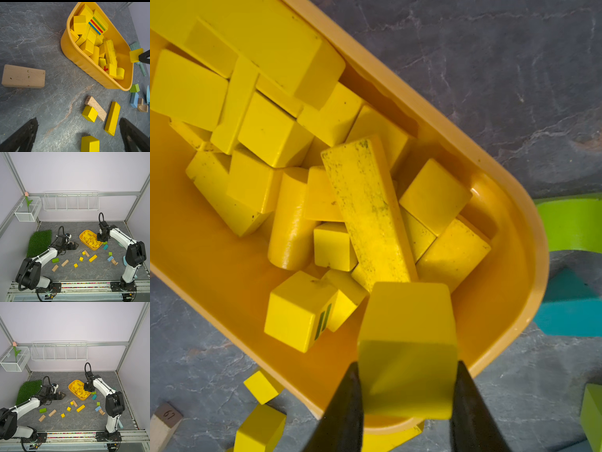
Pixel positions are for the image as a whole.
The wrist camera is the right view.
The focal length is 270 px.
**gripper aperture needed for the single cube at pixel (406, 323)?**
3.1 centimetres

